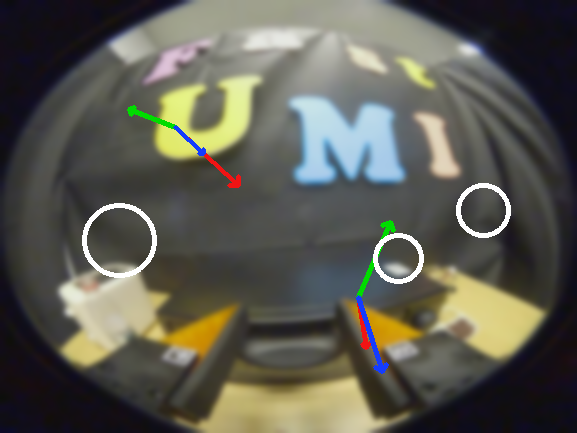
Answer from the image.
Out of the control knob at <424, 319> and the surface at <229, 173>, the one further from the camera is the surface at <229, 173>.
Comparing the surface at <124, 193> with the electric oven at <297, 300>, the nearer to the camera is the electric oven at <297, 300>.
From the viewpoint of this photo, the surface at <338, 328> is 124mm away.
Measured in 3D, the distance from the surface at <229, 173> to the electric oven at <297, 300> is 409mm.
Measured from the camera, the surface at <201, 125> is 472mm away.
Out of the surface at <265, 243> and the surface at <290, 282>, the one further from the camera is the surface at <265, 243>.
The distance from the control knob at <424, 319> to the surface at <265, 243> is 411mm.
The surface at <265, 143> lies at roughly 486mm from the camera.
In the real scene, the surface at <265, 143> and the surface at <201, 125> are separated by 211mm, point to point.
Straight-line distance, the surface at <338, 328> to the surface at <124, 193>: 670mm.
